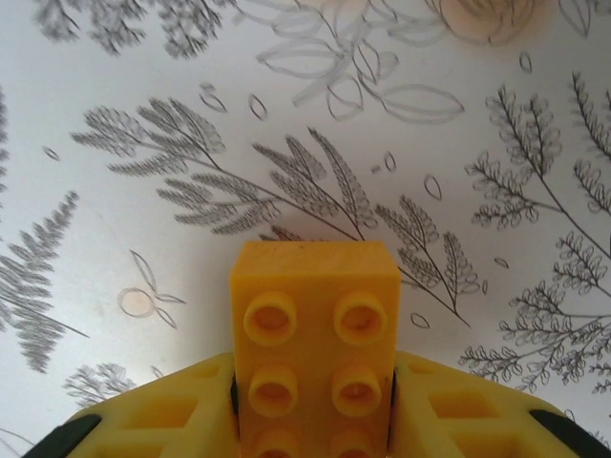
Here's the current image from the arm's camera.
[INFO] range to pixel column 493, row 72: 3.5 in
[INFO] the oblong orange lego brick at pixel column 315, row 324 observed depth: 2.9 in
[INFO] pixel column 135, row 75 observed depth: 3.3 in
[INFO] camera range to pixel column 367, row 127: 3.5 in
